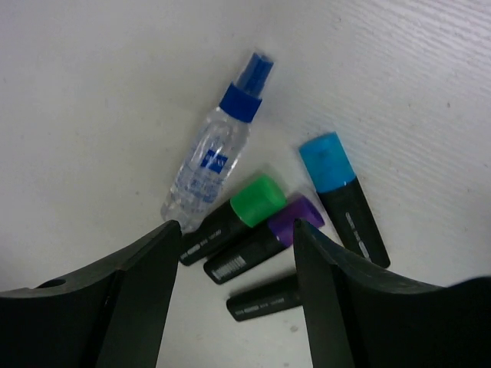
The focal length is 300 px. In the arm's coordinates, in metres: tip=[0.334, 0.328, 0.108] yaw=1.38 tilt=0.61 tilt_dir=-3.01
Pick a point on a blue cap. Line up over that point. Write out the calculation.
Blue cap: pixel (326, 161)
Where the gripper would land: (258, 187)
Gap right in the image ~ 0.043 m
Gap up in the image ~ 0.021 m
Image right, in the arm's axes = (cos(yaw), sin(yaw)) = (cos(1.38), sin(1.38)) = (0.190, 0.982)
Image up, in the arm's axes = (-sin(yaw), cos(yaw)) = (-0.982, 0.190)
Move = gap right * image right + gap up * image up = 0.043 * (0.190, 0.982) + 0.021 * (-0.982, 0.190) = (-0.012, 0.046) m
Goal = tip + move = (0.334, 0.328) + (-0.012, 0.046) = (0.322, 0.374) m
Distance to move = sqrt((-0.012)**2 + 0.046**2) = 0.048 m
Already lined up (within 0.02 m)? 0.048 >= 0.02, so no
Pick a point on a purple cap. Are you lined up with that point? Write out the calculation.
Purple cap: pixel (301, 208)
Where the gripper would land: (258, 187)
Gap right in the image ~ 0.029 m
Gap up in the image ~ -0.014 m
Image right, in the arm's axes = (cos(yaw), sin(yaw)) = (cos(1.38), sin(1.38)) = (0.190, 0.982)
Image up, in the arm's axes = (-sin(yaw), cos(yaw)) = (-0.982, 0.190)
Move = gap right * image right + gap up * image up = 0.029 * (0.190, 0.982) + (-0.014) * (-0.982, 0.190) = (0.019, 0.026) m
Goal = tip + move = (0.334, 0.328) + (0.019, 0.026) = (0.353, 0.354) m
Distance to move = sqrt(0.019**2 + 0.026**2) = 0.032 m
Lined up (within 0.02 m)? 0.032 >= 0.02, so no
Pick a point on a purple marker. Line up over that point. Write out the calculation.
Purple marker: pixel (271, 237)
Where the gripper would land: (258, 187)
Gap right in the image ~ 0.009 m
Gap up in the image ~ -0.037 m
Image right, in the arm's axes = (cos(yaw), sin(yaw)) = (cos(1.38), sin(1.38)) = (0.190, 0.982)
Image up, in the arm's axes = (-sin(yaw), cos(yaw)) = (-0.982, 0.190)
Move = gap right * image right + gap up * image up = 0.009 * (0.190, 0.982) + (-0.037) * (-0.982, 0.190) = (0.038, 0.002) m
Goal = tip + move = (0.334, 0.328) + (0.038, 0.002) = (0.372, 0.330) m
Distance to move = sqrt(0.038**2 + 0.002**2) = 0.038 m
Already lined up (within 0.02 m)? 0.038 >= 0.02, so no
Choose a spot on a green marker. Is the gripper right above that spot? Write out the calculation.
Green marker: pixel (261, 199)
Where the gripper would land: (258, 187)
Gap right in the image ~ 0.003 m
Gap up in the image ~ -0.009 m
Image right, in the arm's axes = (cos(yaw), sin(yaw)) = (cos(1.38), sin(1.38)) = (0.190, 0.982)
Image up, in the arm's axes = (-sin(yaw), cos(yaw)) = (-0.982, 0.190)
Move = gap right * image right + gap up * image up = 0.003 * (0.190, 0.982) + (-0.009) * (-0.982, 0.190) = (0.009, 0.001) m
Goal = tip + move = (0.334, 0.328) + (0.009, 0.001) = (0.343, 0.329) m
Distance to move = sqrt(0.009**2 + 0.001**2) = 0.009 m
Lined up (within 0.02 m)? 0.009 < 0.02, so yes
